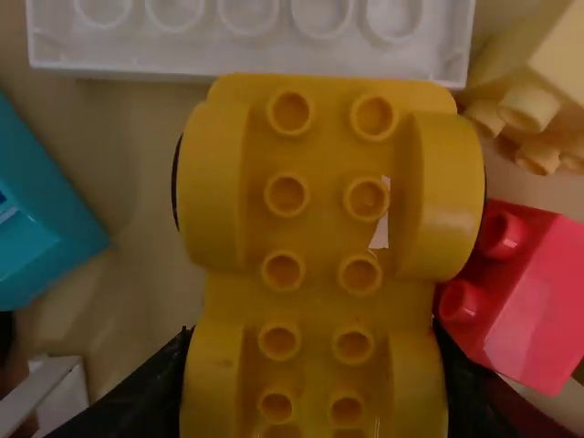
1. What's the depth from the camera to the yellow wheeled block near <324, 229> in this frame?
7.1 centimetres
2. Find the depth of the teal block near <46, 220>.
7.6 centimetres
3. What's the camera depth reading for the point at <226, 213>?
6.5 centimetres
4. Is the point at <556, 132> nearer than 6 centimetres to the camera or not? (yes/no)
No
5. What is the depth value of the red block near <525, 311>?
7.0 centimetres
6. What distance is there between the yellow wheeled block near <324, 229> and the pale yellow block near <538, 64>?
5.0 centimetres
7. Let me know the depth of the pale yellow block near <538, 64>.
6.4 centimetres
